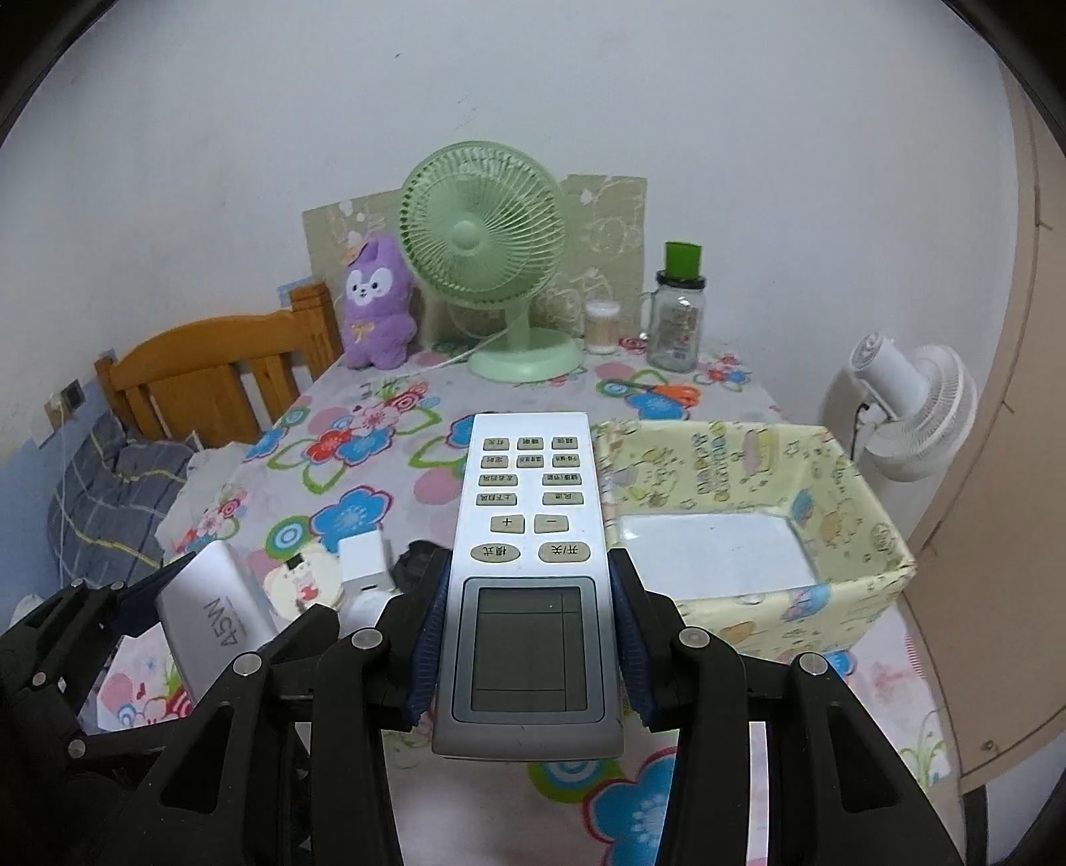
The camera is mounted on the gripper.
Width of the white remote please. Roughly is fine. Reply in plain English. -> 42 millimeters or so.
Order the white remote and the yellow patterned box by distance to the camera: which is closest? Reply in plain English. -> I'd say the white remote.
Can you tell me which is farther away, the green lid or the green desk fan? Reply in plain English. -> The green lid, by depth.
